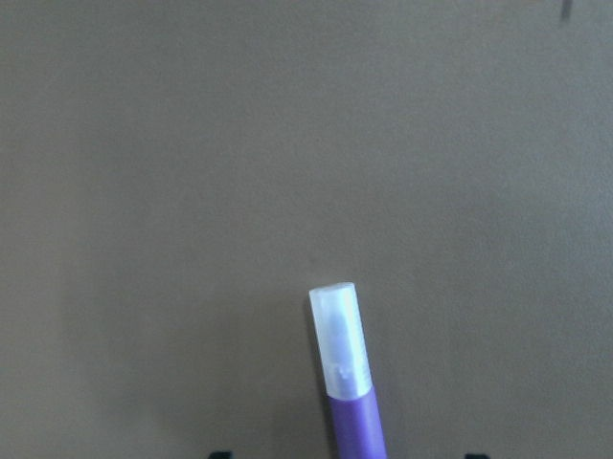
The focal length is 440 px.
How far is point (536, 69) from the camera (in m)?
0.16
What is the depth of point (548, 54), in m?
0.15
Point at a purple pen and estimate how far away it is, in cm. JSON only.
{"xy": [350, 389], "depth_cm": 14.4}
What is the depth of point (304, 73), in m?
0.16
